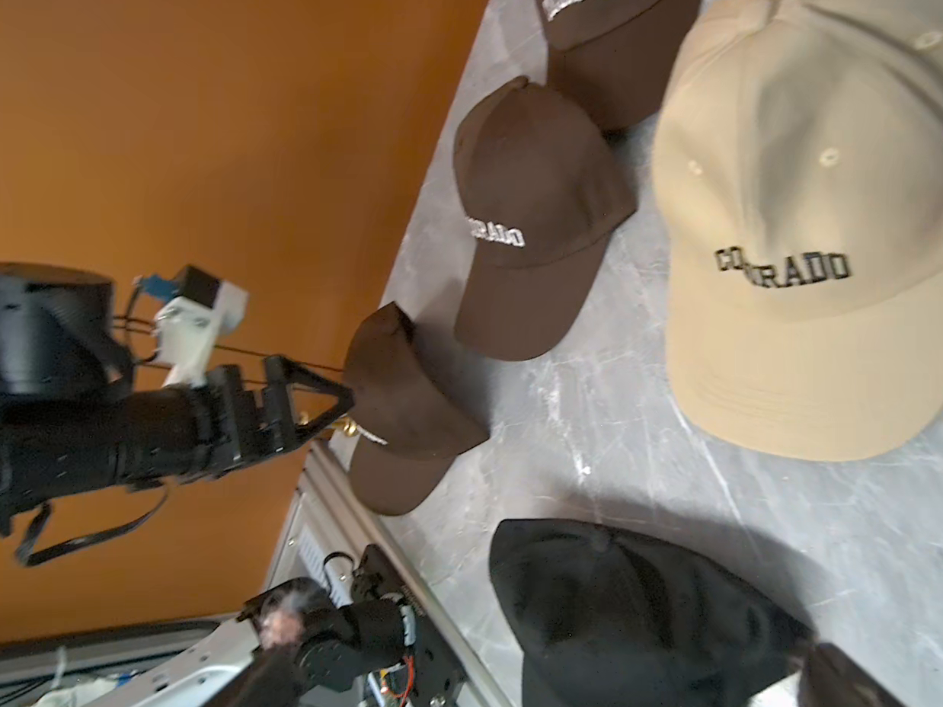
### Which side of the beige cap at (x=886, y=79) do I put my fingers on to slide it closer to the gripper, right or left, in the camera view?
right

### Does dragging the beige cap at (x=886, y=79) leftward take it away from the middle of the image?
no

